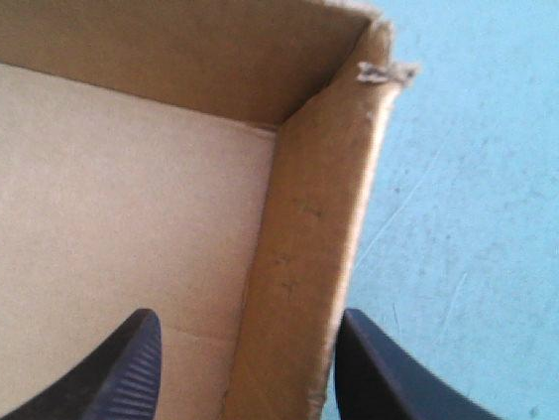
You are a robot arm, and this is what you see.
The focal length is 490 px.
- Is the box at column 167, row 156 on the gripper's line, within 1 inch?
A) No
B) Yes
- A
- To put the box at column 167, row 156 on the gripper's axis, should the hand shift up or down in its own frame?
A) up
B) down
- A
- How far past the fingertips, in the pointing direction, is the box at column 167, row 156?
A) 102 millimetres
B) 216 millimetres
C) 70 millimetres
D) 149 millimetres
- A
